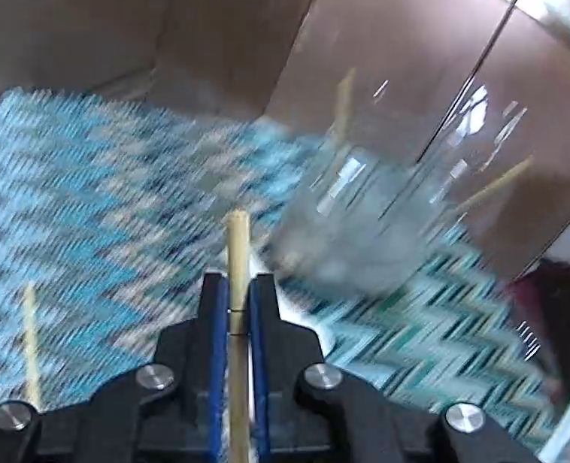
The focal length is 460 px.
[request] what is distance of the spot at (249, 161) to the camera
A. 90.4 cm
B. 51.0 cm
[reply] B
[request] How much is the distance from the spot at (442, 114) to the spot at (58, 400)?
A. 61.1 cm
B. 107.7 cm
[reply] B
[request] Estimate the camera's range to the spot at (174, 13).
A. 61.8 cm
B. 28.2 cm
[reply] A
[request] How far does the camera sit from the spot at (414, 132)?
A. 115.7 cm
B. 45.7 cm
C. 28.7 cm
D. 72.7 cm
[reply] A
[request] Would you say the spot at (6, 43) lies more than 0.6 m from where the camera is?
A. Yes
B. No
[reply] B
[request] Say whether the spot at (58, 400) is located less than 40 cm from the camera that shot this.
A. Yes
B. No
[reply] A
